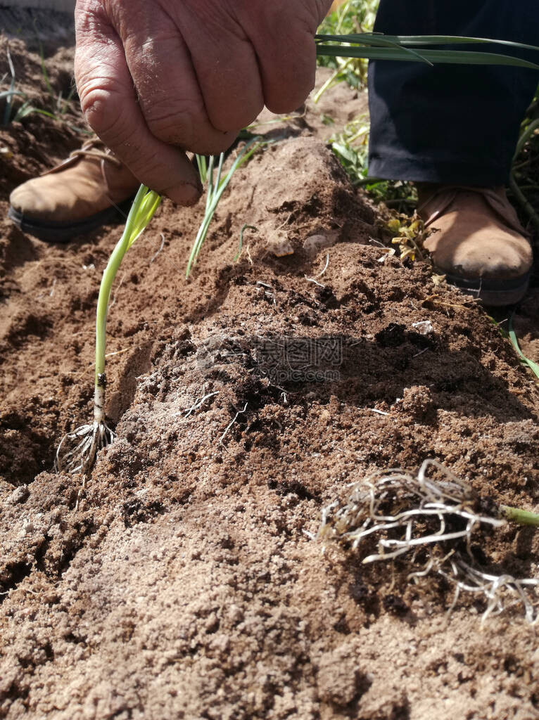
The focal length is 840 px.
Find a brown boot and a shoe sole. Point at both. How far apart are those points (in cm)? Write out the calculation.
Brown boot: at (74, 196), depth ≈ 87.4 cm
Shoe sole: at (69, 228), depth ≈ 87.0 cm
Offset in the image plane ≈ 3.4 cm
Depth offset = 87.4 - 87.0 = 0.4 cm
Distance = √(offset in the image plane² + depth offset²) = √(3.4² + 0.4²) = 3.4 cm
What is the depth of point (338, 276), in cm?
66.2
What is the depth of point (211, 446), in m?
0.543
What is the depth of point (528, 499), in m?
0.514
